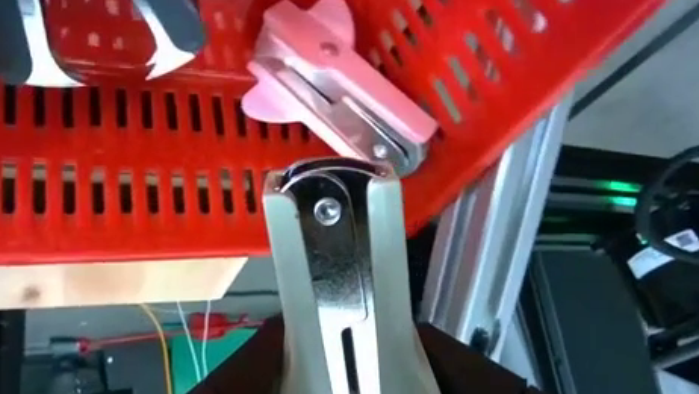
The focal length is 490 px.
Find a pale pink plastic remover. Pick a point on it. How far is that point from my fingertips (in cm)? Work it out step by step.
Where the fingertips would meet: pixel (345, 348), depth ≈ 11.0 cm
Pale pink plastic remover: pixel (319, 76), depth ≈ 12.9 cm
Ahead = object depth - fingertip depth = 12.9 - 11.0 = 1.9 cm
Right of the fingertips ≈ -0.5 cm
Down from the fingertips ≈ -6.8 cm
Distance = √(ahead² + right² + down²) = √(1.9² + (-0.5)² + (-6.8)²) = 7.1 cm
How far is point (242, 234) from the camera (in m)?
0.144
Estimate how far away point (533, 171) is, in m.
0.121
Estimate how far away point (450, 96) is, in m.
0.121
